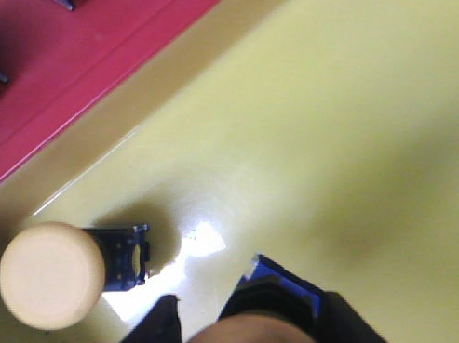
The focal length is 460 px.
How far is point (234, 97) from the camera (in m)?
0.25
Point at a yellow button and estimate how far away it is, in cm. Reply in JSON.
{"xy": [51, 267], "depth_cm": 17.1}
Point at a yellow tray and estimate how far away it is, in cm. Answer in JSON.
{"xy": [351, 137], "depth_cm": 24.4}
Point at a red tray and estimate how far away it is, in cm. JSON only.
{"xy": [63, 58], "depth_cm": 25.2}
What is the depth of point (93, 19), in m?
0.25
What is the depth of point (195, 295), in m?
0.25
